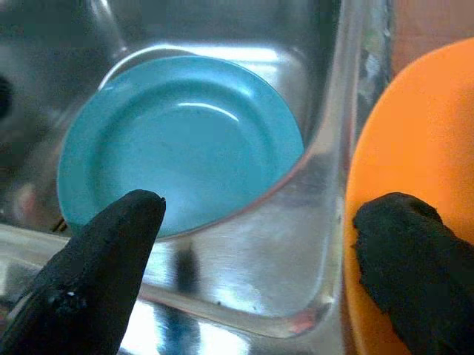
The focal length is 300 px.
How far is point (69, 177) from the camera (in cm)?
26.9
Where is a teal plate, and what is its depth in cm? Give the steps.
Location: (181, 140)
Endpoints: (57, 181), (288, 108)
Size in pixels = sqrt((288 - 57)**2 + (181 - 108)**2) = 242 px
True size ~ 22.0 cm
Depth = focal length * true size / size in pixels = 300 * 22.0 / 242 = 27.3 cm
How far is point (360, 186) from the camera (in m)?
0.11
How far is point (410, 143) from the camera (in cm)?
12.0
